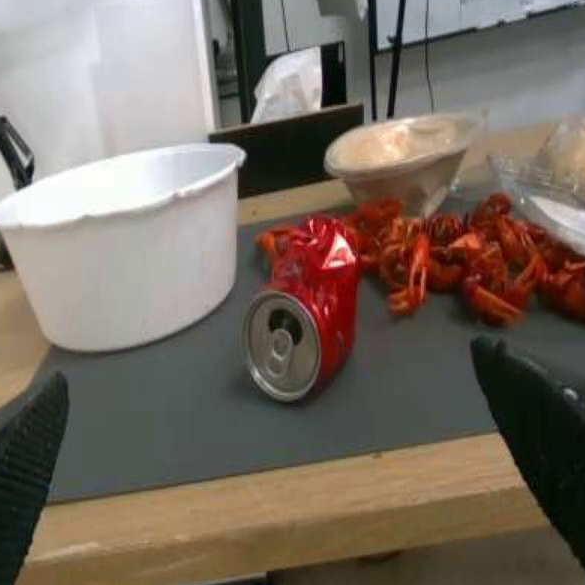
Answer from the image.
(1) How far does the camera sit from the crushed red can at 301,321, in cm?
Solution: 28.5 cm
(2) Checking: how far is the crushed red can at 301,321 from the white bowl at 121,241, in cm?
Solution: 14.4 cm
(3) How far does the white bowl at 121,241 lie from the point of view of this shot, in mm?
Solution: 352 mm
